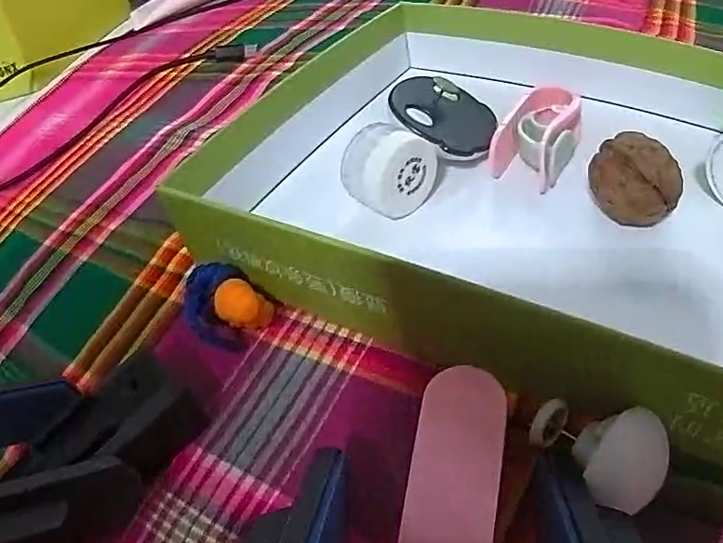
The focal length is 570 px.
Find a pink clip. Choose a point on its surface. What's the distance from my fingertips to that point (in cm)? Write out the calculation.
Where the fingertips would meet: pixel (441, 477), depth ≈ 12.9 cm
Pink clip: pixel (542, 129), depth ≈ 18.7 cm
Ahead = object depth − fingertip depth = 18.7 − 12.9 = 5.8 cm
Right of the fingertips ≈ 3.5 cm
Down from the fingertips ≈ -10.1 cm
Distance = √(ahead² + right² + down²) = √(5.8² + 3.5² + (-10.1)²) = 12.2 cm
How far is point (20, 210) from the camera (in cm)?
23.2
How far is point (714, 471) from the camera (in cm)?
11.8
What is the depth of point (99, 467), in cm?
11.4
